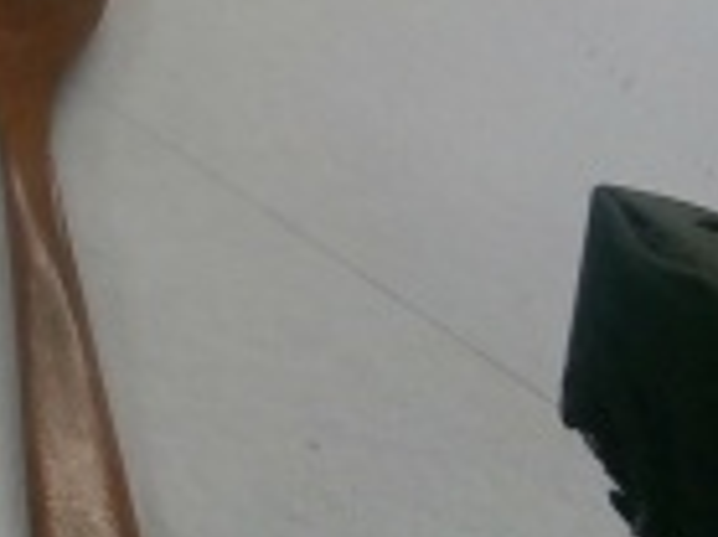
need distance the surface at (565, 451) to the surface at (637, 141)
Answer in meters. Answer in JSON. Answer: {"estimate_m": 0.067}
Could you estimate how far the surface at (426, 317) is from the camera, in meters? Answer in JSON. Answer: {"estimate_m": 0.186}
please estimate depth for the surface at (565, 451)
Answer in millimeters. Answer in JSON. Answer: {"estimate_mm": 177}
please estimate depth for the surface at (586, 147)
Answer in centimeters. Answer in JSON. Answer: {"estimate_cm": 21.4}
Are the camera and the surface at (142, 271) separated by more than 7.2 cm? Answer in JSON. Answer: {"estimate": true}
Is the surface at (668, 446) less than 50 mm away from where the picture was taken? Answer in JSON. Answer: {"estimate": false}
